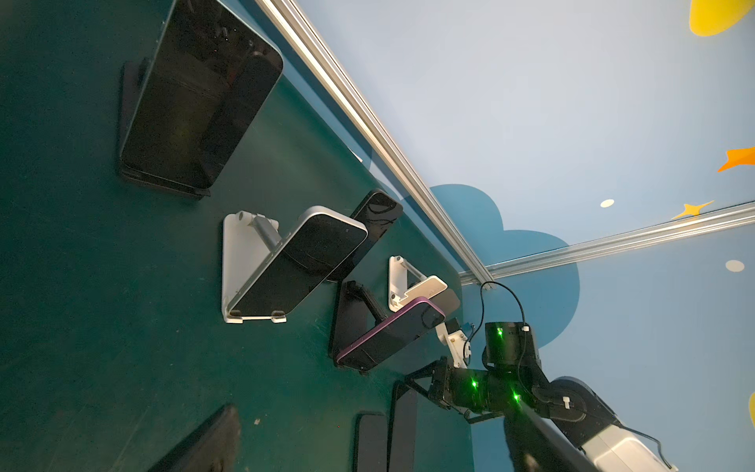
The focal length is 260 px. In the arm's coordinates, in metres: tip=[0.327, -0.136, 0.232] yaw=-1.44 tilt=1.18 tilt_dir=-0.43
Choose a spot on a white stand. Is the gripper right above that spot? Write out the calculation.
White stand: pixel (431, 286)
Where the gripper would land: (159, 403)
Gap right in the picture ≈ 0.349 m
Gap up in the picture ≈ 0.170 m
Picture right, in the arm's axes = (cos(yaw), sin(yaw)) = (cos(-1.44), sin(-1.44)) = (0.130, -0.991)
Picture up, in the arm's axes = (-sin(yaw), cos(yaw)) = (0.991, 0.130)
Move = gap right × picture right + gap up × picture up = 0.349 × (0.130, -0.991) + 0.170 × (0.991, 0.130) = (0.214, -0.324) m
Goal = tip + move = (0.327, -0.136) + (0.214, -0.324) = (0.541, -0.460) m
Length of the move = √(0.214² + (-0.324)²) = 0.388 m
Lined up (within 0.02 m)? 0.388 ≥ 0.02, so no
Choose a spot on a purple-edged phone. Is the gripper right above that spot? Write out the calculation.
Purple-edged phone: pixel (420, 315)
Where the gripper would land: (159, 403)
Gap right in the picture ≈ 0.207 m
Gap up in the picture ≈ 0.085 m
Picture right, in the arm's axes = (cos(yaw), sin(yaw)) = (cos(-1.44), sin(-1.44)) = (0.130, -0.991)
Picture up, in the arm's axes = (-sin(yaw), cos(yaw)) = (0.991, 0.130)
Move = gap right × picture right + gap up × picture up = 0.207 × (0.130, -0.991) + 0.085 × (0.991, 0.130) = (0.111, -0.194) m
Goal = tip + move = (0.327, -0.136) + (0.111, -0.194) = (0.438, -0.330) m
Length of the move = √(0.111² + (-0.194)²) = 0.224 m
Lined up (within 0.02 m)? 0.224 ≥ 0.02, so no
